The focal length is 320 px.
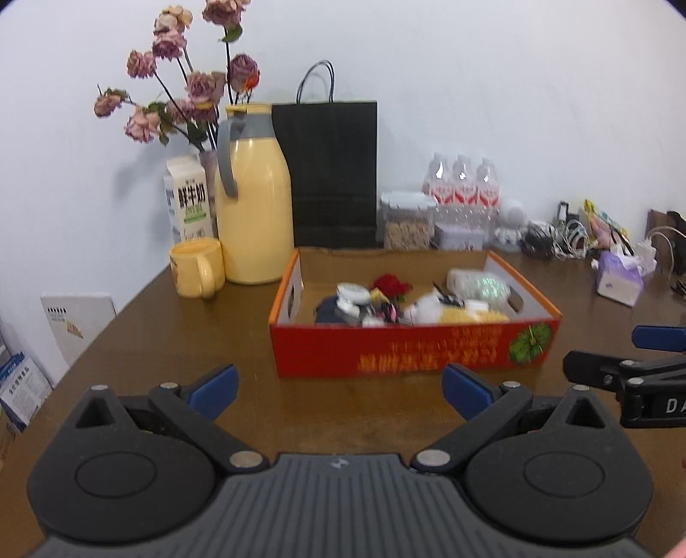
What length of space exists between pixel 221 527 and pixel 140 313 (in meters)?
0.519

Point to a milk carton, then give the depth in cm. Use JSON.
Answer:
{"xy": [188, 201], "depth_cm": 56.1}

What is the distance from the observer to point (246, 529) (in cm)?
3.9

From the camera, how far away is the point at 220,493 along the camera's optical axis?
0.047 m

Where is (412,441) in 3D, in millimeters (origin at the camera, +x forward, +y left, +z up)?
(255, -63, -136)

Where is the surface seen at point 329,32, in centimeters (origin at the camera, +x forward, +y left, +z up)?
(56.8, 2.7, 58.7)

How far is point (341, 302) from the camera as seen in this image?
0.367 m

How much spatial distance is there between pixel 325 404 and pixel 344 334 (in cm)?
7.3

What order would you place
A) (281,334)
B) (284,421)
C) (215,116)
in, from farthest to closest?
(215,116)
(281,334)
(284,421)

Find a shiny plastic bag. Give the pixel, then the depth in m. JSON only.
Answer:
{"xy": [478, 284], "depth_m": 0.384}

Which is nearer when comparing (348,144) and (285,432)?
(285,432)

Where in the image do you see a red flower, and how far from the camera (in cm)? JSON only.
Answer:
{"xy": [389, 285], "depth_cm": 47.2}

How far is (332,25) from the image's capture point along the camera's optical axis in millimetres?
559

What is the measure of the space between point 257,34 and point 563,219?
92.7 centimetres

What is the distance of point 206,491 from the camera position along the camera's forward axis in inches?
1.84

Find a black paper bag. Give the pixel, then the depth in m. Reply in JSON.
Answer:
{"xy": [330, 171], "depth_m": 0.615}

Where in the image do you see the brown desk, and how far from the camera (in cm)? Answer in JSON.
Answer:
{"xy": [180, 343], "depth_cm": 38.7}

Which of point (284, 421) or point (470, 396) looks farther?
point (284, 421)

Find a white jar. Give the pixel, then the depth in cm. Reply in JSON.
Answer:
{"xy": [352, 293], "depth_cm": 37.4}

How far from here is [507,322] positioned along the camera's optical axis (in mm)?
300

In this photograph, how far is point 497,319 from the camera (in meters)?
0.339

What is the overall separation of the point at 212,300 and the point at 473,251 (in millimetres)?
439

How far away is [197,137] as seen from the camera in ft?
1.827
